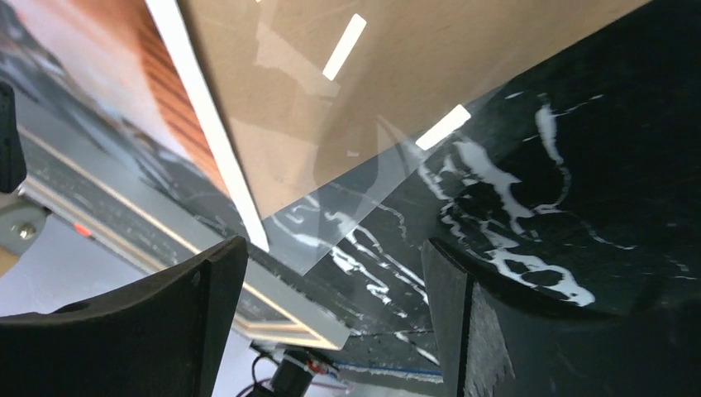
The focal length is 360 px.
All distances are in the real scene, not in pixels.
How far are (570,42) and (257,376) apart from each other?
3.105 ft

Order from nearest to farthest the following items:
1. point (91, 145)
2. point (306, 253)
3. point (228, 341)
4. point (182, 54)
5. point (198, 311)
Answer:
1. point (198, 311)
2. point (182, 54)
3. point (306, 253)
4. point (91, 145)
5. point (228, 341)

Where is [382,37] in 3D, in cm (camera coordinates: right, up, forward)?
(0.8, 4.2, 9.2)

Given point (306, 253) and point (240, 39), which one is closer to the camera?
point (240, 39)

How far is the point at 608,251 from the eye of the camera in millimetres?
117

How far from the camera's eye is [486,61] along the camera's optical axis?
8.5cm

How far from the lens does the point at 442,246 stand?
129mm

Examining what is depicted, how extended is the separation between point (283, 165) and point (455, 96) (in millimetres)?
90

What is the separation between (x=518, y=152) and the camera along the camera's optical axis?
10.4 centimetres

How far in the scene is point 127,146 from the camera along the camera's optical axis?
0.233 meters

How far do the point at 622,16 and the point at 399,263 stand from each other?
0.144 metres

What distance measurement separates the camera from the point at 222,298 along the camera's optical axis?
0.121 metres

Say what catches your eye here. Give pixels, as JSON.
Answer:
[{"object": "clear sheet", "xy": [361, 212]}]

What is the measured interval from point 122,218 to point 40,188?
0.183m

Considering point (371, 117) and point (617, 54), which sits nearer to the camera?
point (617, 54)

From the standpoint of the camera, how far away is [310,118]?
0.130 meters

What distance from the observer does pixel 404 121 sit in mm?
112

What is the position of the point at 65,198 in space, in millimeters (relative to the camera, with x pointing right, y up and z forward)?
(-418, 6, 518)
